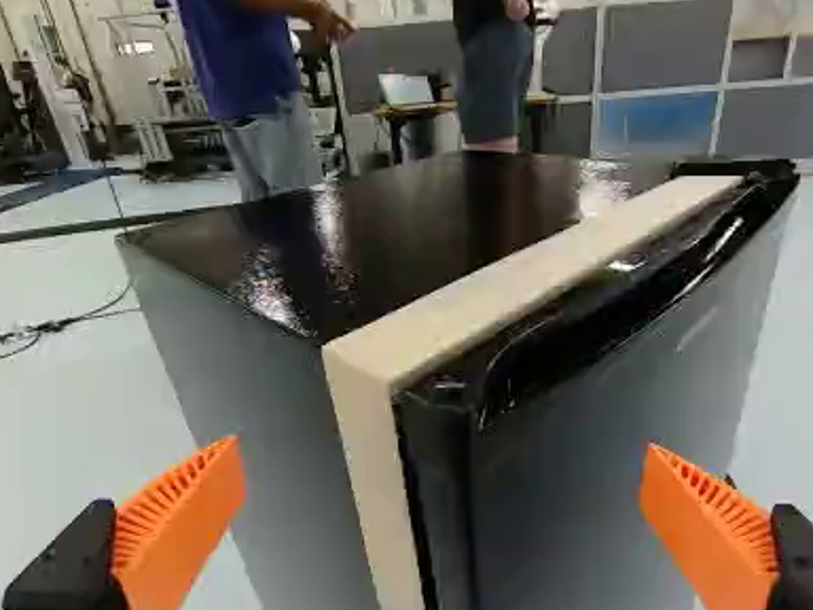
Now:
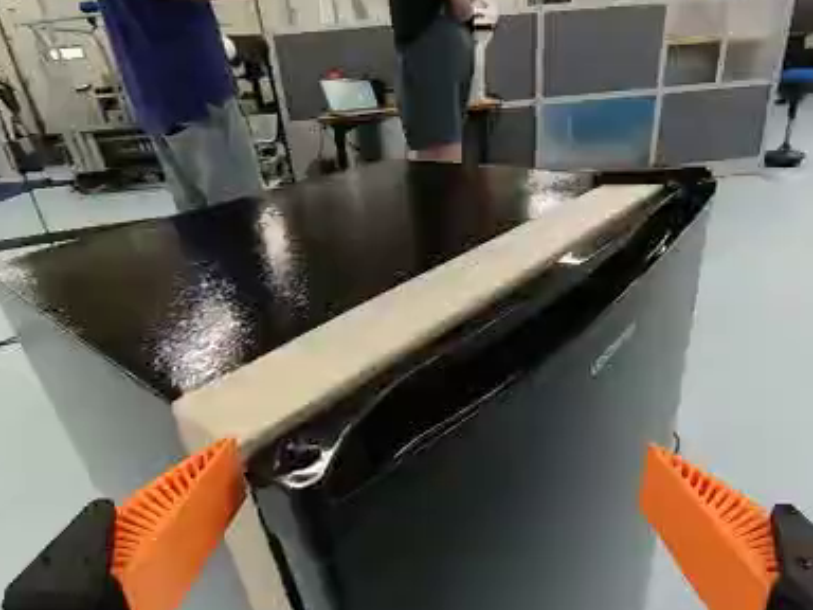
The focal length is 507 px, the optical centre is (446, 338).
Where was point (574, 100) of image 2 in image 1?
[632, 96]
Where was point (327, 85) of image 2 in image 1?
[385, 80]
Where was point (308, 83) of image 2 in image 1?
[367, 78]
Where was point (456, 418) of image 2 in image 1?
[569, 372]
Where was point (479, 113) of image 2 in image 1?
[535, 108]
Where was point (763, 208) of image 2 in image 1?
out of view
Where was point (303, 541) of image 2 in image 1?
[445, 464]
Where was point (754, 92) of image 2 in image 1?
out of view
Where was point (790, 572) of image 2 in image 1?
on the gripper
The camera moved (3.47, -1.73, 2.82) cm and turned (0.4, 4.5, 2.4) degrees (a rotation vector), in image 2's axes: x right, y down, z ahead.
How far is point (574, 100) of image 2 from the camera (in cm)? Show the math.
In image 1: (632, 96)
Lens distortion: small
Without the rotation = (632, 96) rotated by (-0.4, -4.5, -2.4) degrees = (578, 100)
Disparity in x = 578 - 574 = 4 px, too small to triangulate
Depth ≈ 345.0 cm
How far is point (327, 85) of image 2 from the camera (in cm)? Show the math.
In image 1: (385, 80)
Lens distortion: small
Without the rotation = (385, 80) rotated by (-0.4, -4.5, -2.4) degrees = (334, 85)
Disparity in x = 334 - 327 = 7 px, too small to triangulate
Depth ≈ 285.8 cm
